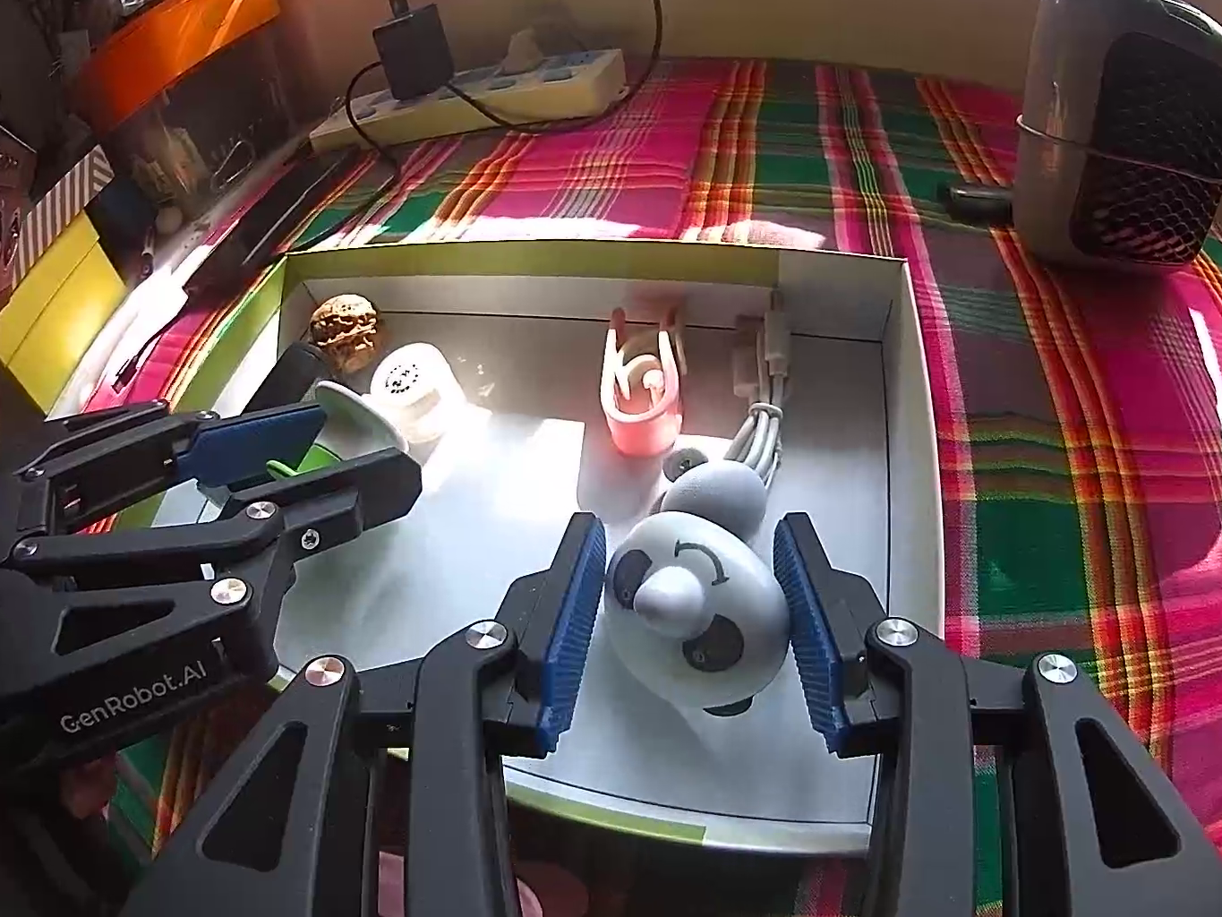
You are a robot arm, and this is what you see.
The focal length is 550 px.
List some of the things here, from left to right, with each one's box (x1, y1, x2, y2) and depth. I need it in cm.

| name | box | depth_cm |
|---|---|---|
| white cardboard box | [179, 241, 944, 853] | 19.0 |
| white power strip | [310, 49, 626, 153] | 30.1 |
| black power adapter | [373, 4, 455, 100] | 30.9 |
| pink plastic clip | [600, 308, 683, 457] | 15.1 |
| white coiled cable | [724, 291, 790, 485] | 15.8 |

